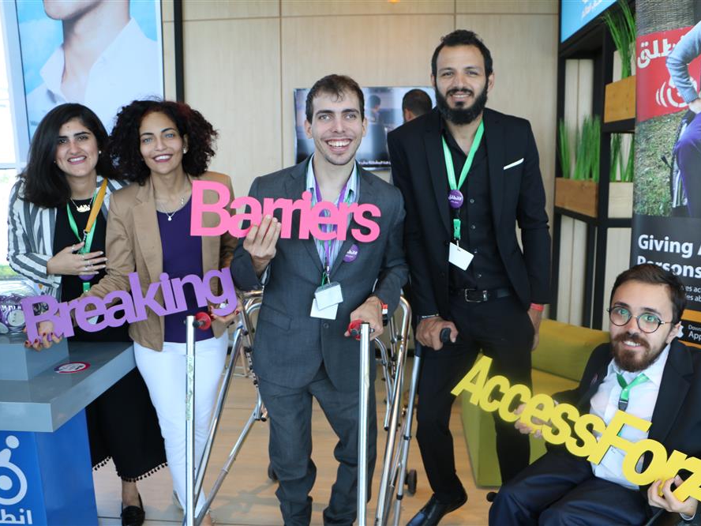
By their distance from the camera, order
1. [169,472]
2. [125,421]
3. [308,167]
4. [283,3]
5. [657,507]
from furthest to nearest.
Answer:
1. [283,3]
2. [169,472]
3. [125,421]
4. [308,167]
5. [657,507]

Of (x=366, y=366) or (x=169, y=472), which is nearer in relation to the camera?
(x=366, y=366)

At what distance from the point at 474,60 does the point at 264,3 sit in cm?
364

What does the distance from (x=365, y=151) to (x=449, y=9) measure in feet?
4.42

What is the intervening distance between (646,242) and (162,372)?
192 cm

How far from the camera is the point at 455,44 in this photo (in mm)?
2253

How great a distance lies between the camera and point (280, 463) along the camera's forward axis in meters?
2.32

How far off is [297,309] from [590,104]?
375 cm

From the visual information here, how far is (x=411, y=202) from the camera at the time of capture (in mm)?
2392

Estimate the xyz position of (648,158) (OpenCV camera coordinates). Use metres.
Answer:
(1.09, -0.38, 2.28)

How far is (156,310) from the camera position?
2143 millimetres

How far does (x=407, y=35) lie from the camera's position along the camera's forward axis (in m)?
5.24

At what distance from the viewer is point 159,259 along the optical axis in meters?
2.40

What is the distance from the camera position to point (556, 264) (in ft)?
17.3

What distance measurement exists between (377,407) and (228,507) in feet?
4.85

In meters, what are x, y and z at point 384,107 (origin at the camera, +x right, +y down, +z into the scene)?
(0.29, -1.31, 5.30)

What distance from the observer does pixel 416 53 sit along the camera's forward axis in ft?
17.2

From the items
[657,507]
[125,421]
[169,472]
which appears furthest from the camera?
[169,472]

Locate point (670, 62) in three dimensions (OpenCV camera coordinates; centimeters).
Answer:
(111, -69, 215)

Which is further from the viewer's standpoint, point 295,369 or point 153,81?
point 153,81

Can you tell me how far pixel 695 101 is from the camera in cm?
210

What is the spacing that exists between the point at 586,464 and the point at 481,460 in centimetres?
122

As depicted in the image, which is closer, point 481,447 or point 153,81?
point 481,447
